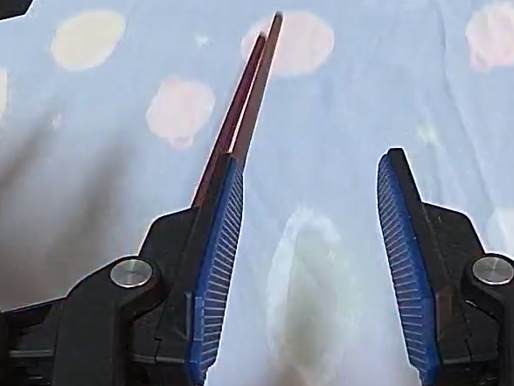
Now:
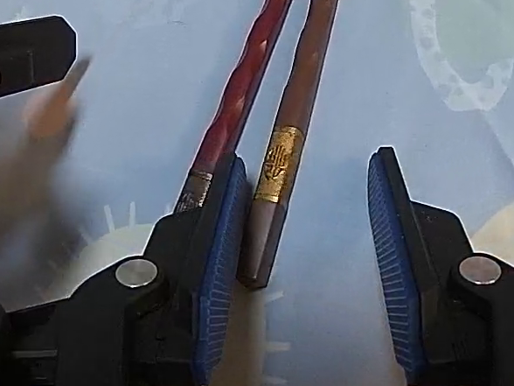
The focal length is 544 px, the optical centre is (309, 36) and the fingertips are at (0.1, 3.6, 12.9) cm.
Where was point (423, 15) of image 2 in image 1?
[276, 308]
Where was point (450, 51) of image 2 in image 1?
[294, 341]
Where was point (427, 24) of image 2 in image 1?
[278, 318]
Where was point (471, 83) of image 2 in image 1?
[307, 367]
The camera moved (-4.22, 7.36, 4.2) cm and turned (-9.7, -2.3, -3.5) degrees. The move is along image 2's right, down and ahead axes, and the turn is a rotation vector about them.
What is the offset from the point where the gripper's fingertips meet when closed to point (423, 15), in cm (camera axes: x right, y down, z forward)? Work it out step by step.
Match in image 1: (276, 308)
Lens distortion: too large to triangulate
Depth ≈ 15.3 cm
Right of the camera = (x - centre x) × depth / focal length = (423 - 309) × 15.3 / 544 = 3.2 cm
Down from the camera = (y - centre y) × depth / focal length = (15 - 36) × 15.3 / 544 = -0.6 cm
Offset = (right, down, depth) - fingertips = (3.2, -0.6, 15.3) - (0.1, 3.6, 12.9) = (3.1, -4.2, 2.4) cm
If I closed now, would that point be between the fingertips? no
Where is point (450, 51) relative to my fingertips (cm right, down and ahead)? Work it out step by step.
Match in image 1: (294, 341)
Lens distortion: too large to triangulate
Depth ≈ 14.4 cm
Right of the camera = (x - centre x) × depth / focal length = (450 - 309) × 14.4 / 544 = 3.7 cm
Down from the camera = (y - centre y) × depth / focal length = (51 - 36) × 14.4 / 544 = 0.4 cm
Offset = (right, down, depth) - fingertips = (3.7, 0.4, 14.4) - (0.1, 3.6, 12.9) = (3.6, -3.2, 1.5) cm
If I closed now, would that point be between the fingertips? no
